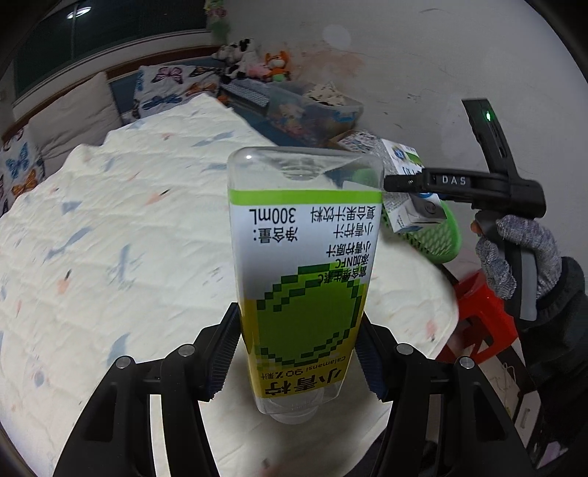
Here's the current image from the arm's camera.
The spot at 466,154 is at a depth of 0.69 metres.
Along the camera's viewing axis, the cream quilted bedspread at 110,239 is 0.21 metres out.
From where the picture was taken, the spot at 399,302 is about 0.23 metres away.
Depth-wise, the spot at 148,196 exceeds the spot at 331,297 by 0.18 metres.
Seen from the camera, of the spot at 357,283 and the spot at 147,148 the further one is the spot at 147,148.
